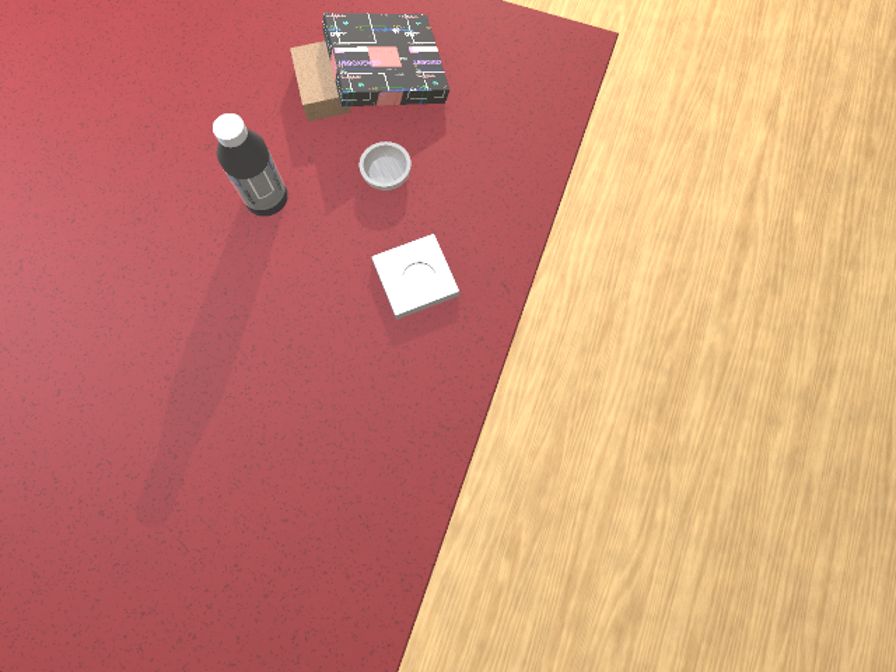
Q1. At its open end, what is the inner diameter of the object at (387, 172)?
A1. 5.1 cm

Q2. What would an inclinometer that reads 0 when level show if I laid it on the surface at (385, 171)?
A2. 0 deg

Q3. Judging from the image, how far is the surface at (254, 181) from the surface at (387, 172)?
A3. 15.8 cm

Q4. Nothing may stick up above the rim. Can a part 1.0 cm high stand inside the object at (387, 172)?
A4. yep

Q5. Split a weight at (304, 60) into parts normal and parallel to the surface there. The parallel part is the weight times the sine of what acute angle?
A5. 0 deg

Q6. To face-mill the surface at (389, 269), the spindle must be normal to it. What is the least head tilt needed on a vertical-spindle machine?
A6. 0 deg

